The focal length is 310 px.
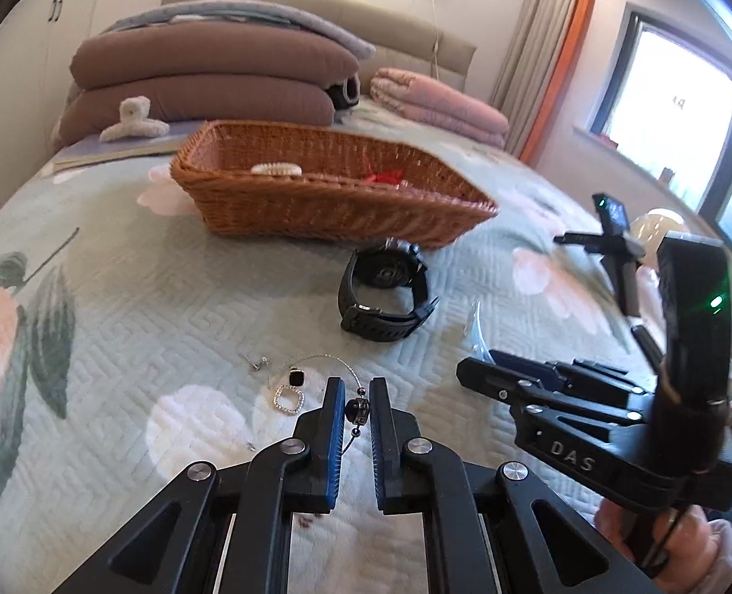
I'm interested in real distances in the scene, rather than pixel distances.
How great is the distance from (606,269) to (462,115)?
1103mm

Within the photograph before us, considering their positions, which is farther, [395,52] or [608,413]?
[395,52]

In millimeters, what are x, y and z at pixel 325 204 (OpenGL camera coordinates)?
(-29, 67, -213)

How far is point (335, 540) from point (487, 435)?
4.22 inches

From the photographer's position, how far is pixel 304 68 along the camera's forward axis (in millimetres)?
504

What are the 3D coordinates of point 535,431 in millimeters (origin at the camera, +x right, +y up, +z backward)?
(68, -53, -100)

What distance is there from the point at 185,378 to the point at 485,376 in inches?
6.54

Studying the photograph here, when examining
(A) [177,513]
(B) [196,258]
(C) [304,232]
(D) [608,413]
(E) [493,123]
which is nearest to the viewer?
(A) [177,513]

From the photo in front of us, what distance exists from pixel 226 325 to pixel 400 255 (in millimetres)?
122

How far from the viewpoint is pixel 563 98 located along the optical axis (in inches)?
56.82

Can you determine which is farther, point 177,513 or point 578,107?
point 578,107

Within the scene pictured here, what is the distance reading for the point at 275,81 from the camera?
497 millimetres

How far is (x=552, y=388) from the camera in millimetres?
151

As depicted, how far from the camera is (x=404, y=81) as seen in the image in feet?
3.633

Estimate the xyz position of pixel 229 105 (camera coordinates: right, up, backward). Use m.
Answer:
(-0.265, 0.380, -0.473)

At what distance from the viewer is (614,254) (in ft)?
1.299

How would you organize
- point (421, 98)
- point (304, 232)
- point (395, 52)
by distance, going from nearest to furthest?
point (304, 232)
point (421, 98)
point (395, 52)

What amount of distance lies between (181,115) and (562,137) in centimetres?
216.3

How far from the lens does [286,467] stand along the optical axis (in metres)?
0.064

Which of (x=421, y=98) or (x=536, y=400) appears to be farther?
(x=421, y=98)

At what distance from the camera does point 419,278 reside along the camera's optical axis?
215 mm

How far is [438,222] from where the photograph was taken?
0.261 metres

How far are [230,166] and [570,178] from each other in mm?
2078
